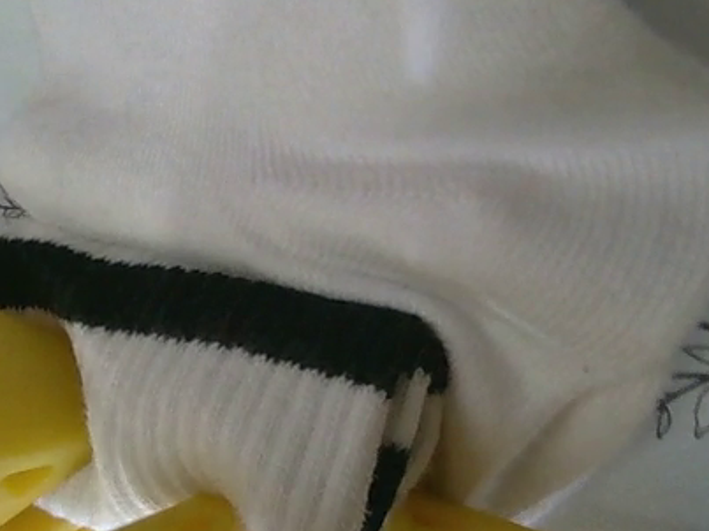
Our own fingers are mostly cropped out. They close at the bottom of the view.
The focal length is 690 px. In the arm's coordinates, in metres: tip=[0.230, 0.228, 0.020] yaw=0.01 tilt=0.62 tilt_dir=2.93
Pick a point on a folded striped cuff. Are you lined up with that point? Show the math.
Folded striped cuff: at (243, 320)
Going straight down, the gripper lands at: (309, 519)
Gap right in the image: about -0.006 m
Gap up in the image: about 0.030 m
Image right, in the arm's axes = (cos(yaw), sin(yaw)) = (cos(0.01), sin(0.01)) = (1.000, 0.010)
Image up, in the arm's axes = (-sin(yaw), cos(yaw)) = (-0.010, 1.000)
Move = gap right * image right + gap up * image up = -0.006 * (1.000, 0.010) + 0.030 * (-0.010, 1.000) = (-0.006, 0.030) m
Target = tip + move = (0.230, 0.228) + (-0.006, 0.030) = (0.224, 0.258) m
Distance to move = sqrt((-0.006)^2 + 0.030^2) = 0.031 m
Lined up (within 0.02 m)? 0.031 >= 0.02, so no
